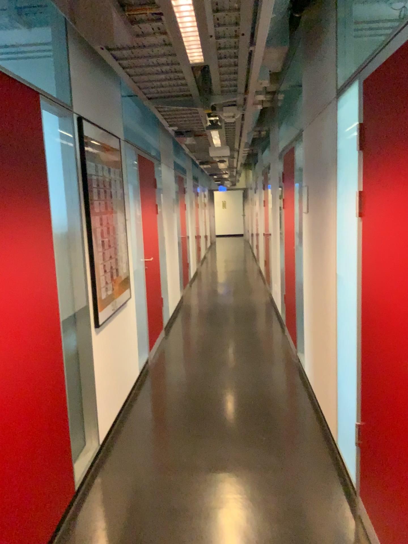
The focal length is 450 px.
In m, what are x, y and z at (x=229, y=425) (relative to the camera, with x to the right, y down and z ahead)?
(0.19, 1.15, 3.28)

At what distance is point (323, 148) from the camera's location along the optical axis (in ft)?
9.80

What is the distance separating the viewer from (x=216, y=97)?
3.00 metres

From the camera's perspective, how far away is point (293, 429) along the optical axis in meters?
3.20

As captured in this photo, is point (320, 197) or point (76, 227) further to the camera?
point (320, 197)

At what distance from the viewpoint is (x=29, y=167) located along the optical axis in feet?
6.42

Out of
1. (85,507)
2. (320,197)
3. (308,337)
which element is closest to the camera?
(85,507)

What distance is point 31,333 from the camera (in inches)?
78.6

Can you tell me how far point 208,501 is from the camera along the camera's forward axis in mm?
2447

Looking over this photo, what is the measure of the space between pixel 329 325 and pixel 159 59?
6.32 feet

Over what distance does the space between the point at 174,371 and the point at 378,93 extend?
3.26 meters

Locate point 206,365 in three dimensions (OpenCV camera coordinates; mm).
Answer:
(30, 981, 4477)

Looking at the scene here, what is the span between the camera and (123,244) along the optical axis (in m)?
3.71

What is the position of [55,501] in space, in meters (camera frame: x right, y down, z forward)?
(-0.73, 1.16, 2.24)

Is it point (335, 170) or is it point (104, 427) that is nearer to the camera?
point (335, 170)

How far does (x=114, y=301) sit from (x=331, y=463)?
1.81m

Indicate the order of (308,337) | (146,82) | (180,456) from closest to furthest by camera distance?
(146,82)
(180,456)
(308,337)

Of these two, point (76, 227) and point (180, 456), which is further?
point (180, 456)

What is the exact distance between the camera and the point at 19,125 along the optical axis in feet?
6.24

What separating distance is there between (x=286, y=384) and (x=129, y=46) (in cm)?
299

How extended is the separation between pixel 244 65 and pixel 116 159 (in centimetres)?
144

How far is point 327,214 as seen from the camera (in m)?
2.96

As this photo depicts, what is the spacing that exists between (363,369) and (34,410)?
145cm
